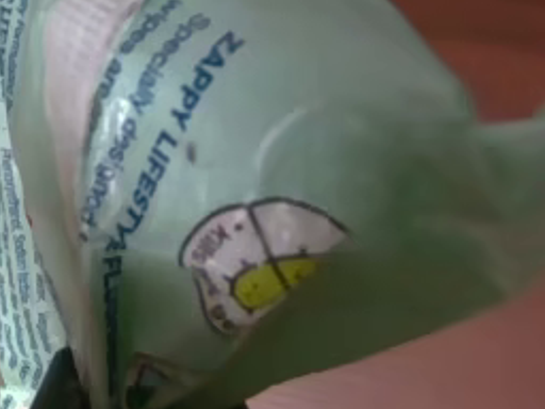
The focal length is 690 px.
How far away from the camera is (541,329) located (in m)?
0.244

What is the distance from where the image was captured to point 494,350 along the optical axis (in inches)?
9.60

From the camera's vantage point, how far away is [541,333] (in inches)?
9.60

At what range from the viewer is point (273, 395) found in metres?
0.244

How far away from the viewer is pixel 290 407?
0.801 feet

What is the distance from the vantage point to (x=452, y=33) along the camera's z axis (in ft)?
0.760

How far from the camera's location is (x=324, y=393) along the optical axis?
0.244m
